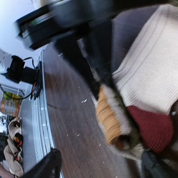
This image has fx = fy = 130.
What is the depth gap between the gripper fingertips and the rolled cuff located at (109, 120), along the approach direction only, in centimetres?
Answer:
Around 1.7 centimetres.
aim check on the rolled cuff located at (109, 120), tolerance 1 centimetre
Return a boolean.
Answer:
False
